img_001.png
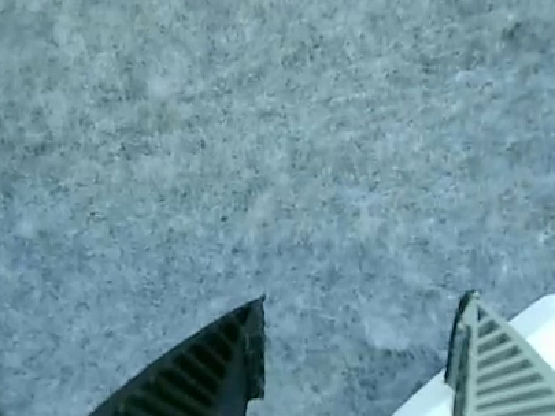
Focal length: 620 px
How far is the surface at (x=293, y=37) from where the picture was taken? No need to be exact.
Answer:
roughly 6 in
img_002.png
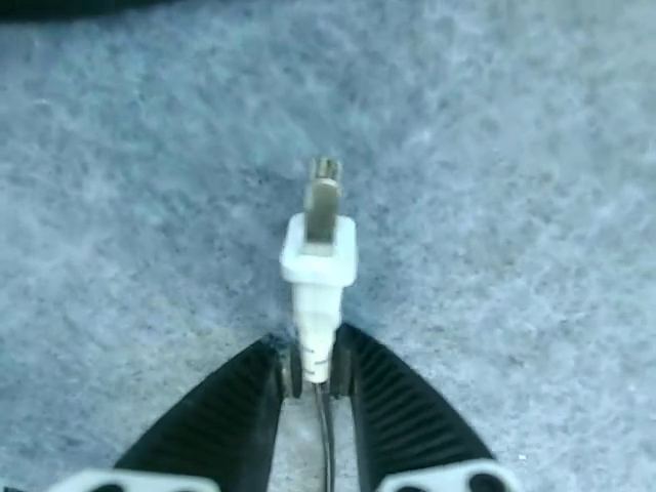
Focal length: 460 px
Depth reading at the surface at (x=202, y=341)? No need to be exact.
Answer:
roughly 5 in
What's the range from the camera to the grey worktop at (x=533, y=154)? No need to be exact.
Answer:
roughly 4 in
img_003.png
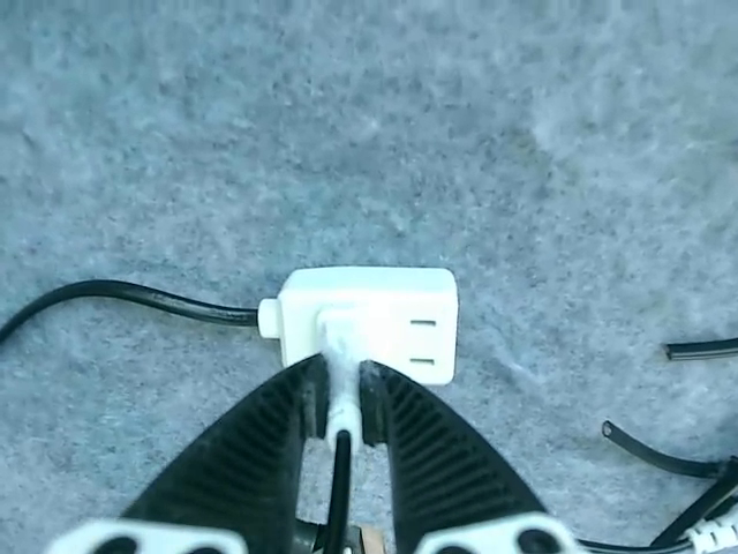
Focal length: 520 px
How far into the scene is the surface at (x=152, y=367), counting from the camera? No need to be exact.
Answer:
roughly 6 in
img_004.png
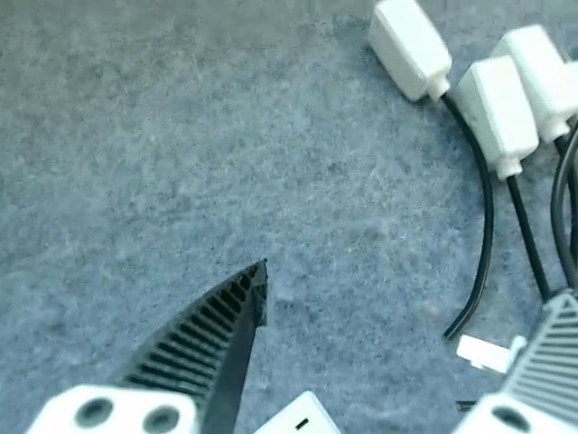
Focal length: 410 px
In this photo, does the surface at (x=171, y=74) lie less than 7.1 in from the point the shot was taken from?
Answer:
no
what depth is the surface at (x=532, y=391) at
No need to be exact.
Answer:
roughly 3 in
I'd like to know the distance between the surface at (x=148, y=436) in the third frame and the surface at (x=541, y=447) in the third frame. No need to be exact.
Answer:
roughly 5 in
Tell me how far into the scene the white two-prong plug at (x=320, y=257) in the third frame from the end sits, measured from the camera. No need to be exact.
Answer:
roughly 3 in
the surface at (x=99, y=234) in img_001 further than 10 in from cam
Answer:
no
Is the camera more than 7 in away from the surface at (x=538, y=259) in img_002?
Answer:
no
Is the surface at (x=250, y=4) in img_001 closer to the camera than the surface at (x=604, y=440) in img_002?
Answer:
no
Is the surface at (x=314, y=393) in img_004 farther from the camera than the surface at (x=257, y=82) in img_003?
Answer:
yes
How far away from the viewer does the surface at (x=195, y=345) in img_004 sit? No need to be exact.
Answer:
roughly 4 in
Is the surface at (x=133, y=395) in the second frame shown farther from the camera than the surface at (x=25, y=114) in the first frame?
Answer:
no
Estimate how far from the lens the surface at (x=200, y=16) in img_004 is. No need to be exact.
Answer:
roughly 10 in
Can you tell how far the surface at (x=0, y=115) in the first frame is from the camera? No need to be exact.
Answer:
roughly 6 in
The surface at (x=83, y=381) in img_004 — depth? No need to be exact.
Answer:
roughly 9 in
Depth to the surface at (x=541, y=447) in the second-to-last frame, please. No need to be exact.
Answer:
roughly 6 in
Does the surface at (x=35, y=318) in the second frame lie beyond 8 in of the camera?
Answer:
no
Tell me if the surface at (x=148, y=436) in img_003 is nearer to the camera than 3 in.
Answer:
no
